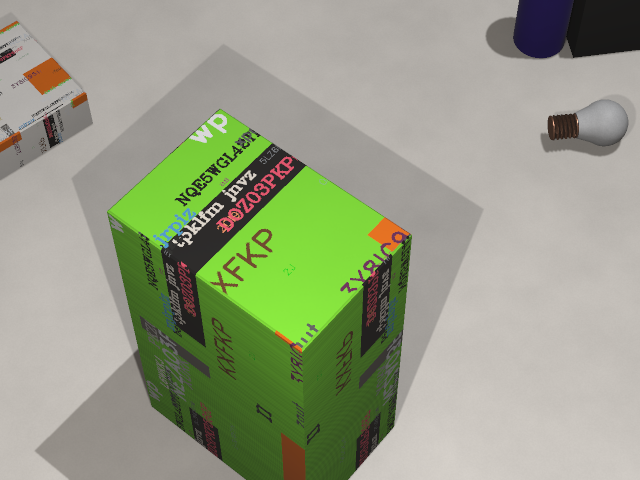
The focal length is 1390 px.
The distance between the lens and the surface at column 594, row 144 is 760 mm.
The distance between the lens and the surface at column 417, row 264 is 717 mm.
The distance between the lens and the surface at column 543, row 361 is 685 mm.
The distance between the lens and the bulb at column 591, row 124 is 742 mm.
The distance between the lens and the box at column 263, row 305 is 509 mm.
